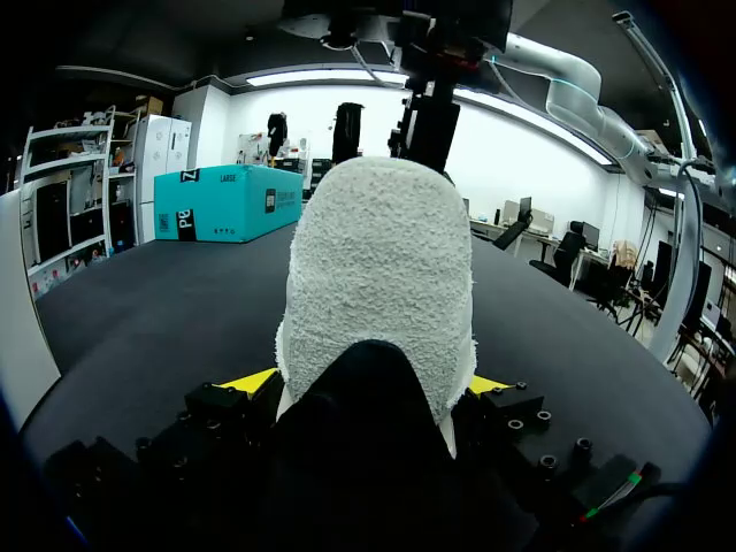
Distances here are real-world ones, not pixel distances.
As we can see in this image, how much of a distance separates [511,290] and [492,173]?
3.43m

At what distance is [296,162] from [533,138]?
141.39 inches

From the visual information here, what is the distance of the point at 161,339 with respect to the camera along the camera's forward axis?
0.14 metres

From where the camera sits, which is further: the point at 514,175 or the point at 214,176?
the point at 514,175

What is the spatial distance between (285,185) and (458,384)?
2.141 ft

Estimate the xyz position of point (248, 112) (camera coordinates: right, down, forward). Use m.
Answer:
(-1.808, -2.641, 2.765)

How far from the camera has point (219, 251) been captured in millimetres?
373

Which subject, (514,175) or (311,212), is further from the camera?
(514,175)

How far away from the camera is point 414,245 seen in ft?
0.23

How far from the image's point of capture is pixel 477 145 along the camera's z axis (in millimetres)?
2809

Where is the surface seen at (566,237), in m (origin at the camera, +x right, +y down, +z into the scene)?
(2.587, -0.576, 2.297)

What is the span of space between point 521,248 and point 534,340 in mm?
3730

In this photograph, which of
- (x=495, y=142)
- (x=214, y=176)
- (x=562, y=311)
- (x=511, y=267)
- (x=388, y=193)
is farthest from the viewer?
(x=495, y=142)

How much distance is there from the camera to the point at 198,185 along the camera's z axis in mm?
381

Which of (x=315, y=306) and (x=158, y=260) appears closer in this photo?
(x=315, y=306)

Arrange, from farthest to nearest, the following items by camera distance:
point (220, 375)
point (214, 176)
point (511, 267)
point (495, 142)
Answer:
point (495, 142), point (511, 267), point (214, 176), point (220, 375)

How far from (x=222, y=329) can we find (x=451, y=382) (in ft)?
0.58

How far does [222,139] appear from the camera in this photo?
2.86 metres

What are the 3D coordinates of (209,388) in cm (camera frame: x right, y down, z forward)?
(-5.5, 3.7, 6.7)

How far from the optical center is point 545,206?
2994 mm

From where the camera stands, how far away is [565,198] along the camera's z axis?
2904 mm

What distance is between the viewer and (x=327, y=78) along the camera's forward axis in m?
2.38

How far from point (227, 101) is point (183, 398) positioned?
14.522 ft
